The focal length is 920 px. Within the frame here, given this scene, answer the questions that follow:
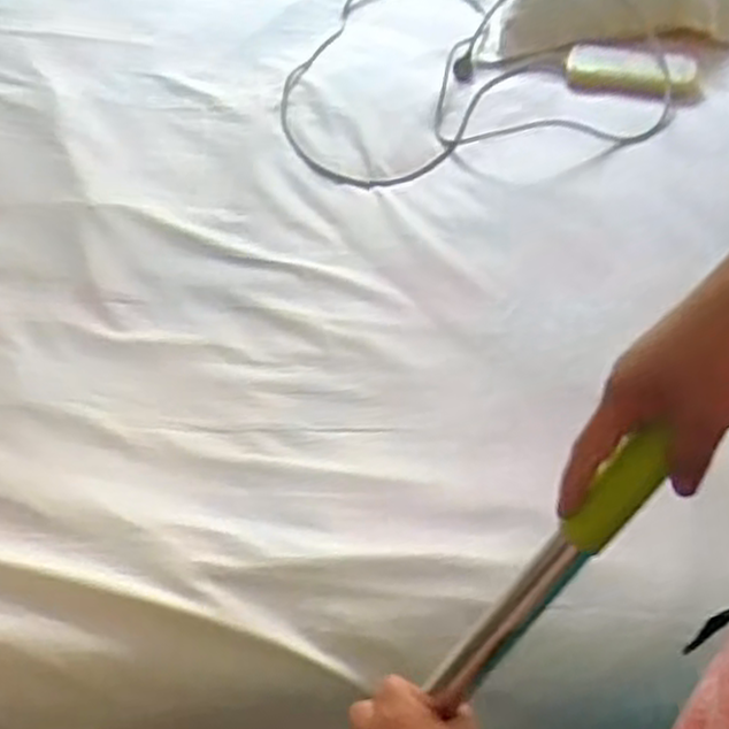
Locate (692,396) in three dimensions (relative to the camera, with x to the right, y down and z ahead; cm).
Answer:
(16.4, 1.6, 46.3)

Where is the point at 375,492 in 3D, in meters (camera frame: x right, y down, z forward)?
(0.012, 0.145, 1.042)

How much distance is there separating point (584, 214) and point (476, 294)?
24.2 cm

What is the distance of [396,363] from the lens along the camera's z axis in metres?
1.18

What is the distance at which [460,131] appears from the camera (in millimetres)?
1526

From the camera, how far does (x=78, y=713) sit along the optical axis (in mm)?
944

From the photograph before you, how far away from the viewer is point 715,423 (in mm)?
463

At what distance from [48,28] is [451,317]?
103.3cm

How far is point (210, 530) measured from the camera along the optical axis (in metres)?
0.99

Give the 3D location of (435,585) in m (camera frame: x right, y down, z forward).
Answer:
(0.072, 0.226, 0.945)

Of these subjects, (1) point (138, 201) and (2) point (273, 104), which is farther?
(2) point (273, 104)

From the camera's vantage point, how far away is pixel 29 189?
4.554ft

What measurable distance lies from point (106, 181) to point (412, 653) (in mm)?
884

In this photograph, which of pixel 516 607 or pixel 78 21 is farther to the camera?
pixel 78 21

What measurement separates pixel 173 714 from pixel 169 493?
0.766 ft

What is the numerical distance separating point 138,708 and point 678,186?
1056 millimetres

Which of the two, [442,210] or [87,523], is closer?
[87,523]

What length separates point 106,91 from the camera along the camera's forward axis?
5.277 ft

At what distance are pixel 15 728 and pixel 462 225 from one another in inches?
34.18

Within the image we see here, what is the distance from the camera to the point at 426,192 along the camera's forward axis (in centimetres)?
140.7

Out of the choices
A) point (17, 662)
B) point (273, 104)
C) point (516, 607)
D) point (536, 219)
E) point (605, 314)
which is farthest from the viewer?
point (273, 104)

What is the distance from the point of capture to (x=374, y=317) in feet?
4.07

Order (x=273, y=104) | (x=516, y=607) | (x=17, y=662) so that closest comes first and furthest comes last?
(x=516, y=607), (x=17, y=662), (x=273, y=104)
